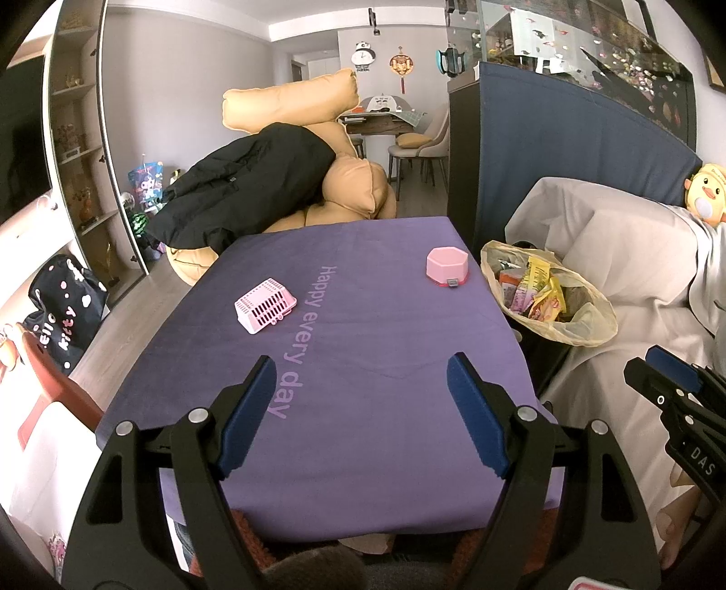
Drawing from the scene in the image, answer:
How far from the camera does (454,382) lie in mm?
98

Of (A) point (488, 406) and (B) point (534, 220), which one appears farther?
(B) point (534, 220)

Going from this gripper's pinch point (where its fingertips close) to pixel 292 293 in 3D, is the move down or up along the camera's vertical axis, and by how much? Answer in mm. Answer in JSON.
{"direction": "up", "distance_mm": 31}

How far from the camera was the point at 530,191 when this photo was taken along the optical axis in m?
0.571

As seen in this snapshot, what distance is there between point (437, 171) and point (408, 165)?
563 millimetres

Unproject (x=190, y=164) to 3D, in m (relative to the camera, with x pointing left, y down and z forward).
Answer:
(1.639, -1.222, 2.129)

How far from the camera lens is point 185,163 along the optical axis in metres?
2.058

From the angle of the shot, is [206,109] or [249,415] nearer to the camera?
[249,415]

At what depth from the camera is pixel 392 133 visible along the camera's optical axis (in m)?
2.550

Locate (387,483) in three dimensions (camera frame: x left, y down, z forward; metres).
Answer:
(-0.023, 0.158, 0.189)

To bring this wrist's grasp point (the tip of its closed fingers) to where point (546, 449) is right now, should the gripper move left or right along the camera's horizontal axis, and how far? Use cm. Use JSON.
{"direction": "right", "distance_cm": 4.8}

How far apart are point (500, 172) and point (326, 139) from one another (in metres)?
0.768

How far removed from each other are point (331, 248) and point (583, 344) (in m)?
0.478

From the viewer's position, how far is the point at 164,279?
1568 millimetres

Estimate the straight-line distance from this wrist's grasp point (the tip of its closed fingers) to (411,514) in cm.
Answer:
14.9

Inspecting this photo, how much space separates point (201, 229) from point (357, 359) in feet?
1.955

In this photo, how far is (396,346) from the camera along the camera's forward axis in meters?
0.317

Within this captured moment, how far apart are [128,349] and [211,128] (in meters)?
2.466

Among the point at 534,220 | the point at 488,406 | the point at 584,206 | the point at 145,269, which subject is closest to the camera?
the point at 488,406

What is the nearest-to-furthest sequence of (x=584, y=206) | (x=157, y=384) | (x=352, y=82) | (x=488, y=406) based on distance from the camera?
(x=488, y=406), (x=157, y=384), (x=584, y=206), (x=352, y=82)

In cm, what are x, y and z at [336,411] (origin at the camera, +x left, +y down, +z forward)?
(2.2, 11.8, 25.5)

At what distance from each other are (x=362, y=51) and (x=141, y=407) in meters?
4.908

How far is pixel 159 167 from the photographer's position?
1670 mm

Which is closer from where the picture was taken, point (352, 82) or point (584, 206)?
point (584, 206)

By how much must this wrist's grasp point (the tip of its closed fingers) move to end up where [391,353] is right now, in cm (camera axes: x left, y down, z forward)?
(-3.6, 3.6, 17.7)

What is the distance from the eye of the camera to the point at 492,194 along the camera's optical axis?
60.6cm

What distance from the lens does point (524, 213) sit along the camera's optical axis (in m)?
0.604
